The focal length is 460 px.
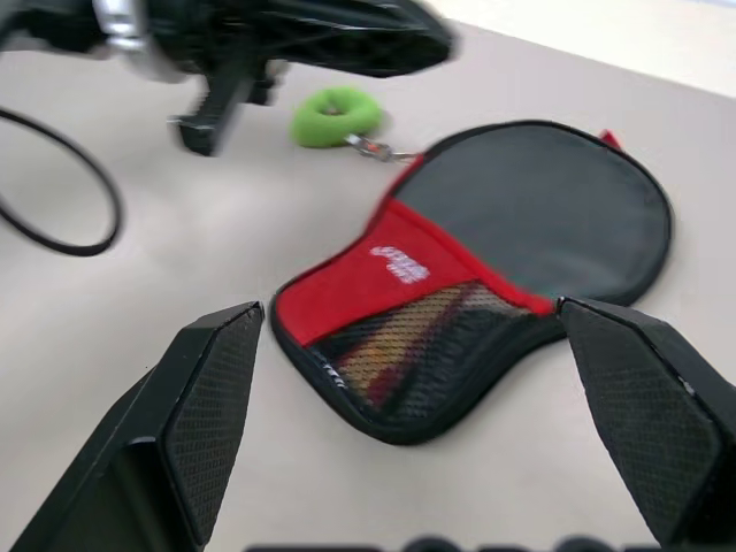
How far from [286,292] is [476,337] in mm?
115

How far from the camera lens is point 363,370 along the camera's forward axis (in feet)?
0.795

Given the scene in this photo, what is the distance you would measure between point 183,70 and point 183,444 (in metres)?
0.189

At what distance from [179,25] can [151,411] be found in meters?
0.173

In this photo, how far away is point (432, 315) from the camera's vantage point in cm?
25.8

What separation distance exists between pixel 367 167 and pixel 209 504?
30.4 cm

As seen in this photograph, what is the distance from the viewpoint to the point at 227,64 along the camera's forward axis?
0.592 ft

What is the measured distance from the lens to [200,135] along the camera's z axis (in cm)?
16.2

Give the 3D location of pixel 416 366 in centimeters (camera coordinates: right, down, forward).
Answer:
(2.9, 4.8, 24.2)

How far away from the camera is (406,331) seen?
254mm

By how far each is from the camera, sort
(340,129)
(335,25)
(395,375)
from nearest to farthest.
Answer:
(335,25)
(395,375)
(340,129)

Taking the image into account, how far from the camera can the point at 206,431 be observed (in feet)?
0.234

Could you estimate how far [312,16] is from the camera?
0.542 feet

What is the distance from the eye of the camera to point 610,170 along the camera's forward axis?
0.332m

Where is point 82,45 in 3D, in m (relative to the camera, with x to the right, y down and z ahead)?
(-0.126, -0.104, 0.199)

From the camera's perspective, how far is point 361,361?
245mm

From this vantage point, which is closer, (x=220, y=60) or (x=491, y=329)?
(x=220, y=60)

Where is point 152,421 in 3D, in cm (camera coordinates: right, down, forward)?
(-2.9, 2.0, 6.1)

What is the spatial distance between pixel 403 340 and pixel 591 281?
12.6 cm

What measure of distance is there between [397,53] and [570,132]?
24.0 cm

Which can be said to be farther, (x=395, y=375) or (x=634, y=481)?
(x=395, y=375)

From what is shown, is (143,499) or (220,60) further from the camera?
(220,60)

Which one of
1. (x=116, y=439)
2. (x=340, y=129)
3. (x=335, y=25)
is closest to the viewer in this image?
(x=116, y=439)
